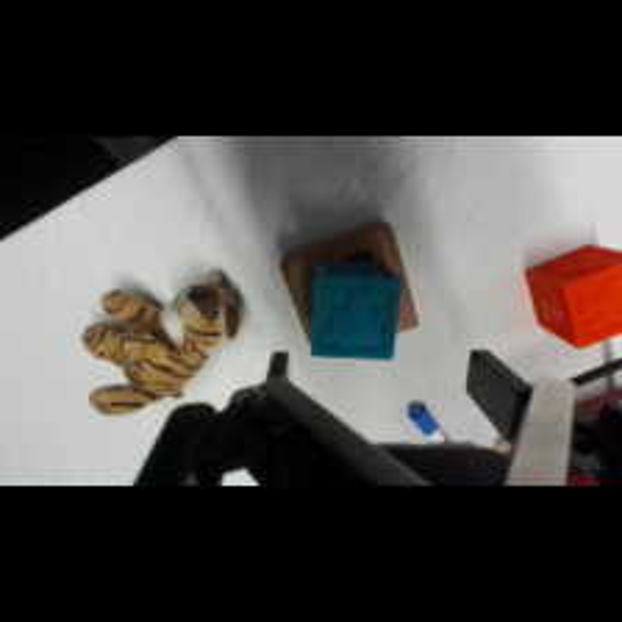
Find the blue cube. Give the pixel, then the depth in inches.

(356, 312), 8.5 in

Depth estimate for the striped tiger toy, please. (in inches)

10.3

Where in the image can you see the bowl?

not in the image

